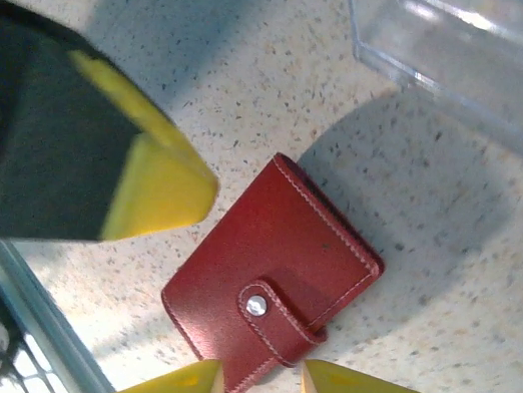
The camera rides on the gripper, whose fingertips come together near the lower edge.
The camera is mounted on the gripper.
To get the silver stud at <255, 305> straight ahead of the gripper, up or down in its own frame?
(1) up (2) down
(2) down
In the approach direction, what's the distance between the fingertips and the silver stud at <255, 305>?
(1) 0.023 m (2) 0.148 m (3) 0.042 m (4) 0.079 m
(4) 0.079 m
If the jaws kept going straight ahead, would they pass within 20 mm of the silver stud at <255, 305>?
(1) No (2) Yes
(1) No
